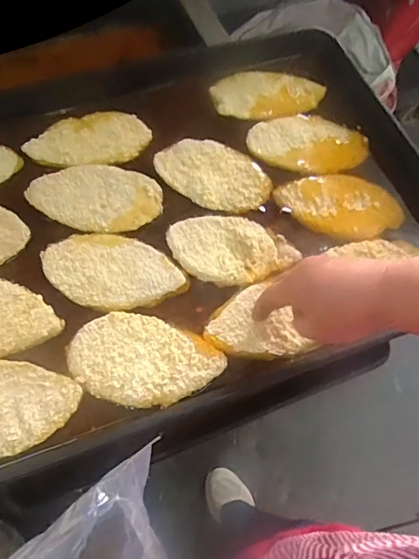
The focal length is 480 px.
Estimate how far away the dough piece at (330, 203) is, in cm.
54.2
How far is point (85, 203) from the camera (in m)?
0.529
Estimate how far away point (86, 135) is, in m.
0.564
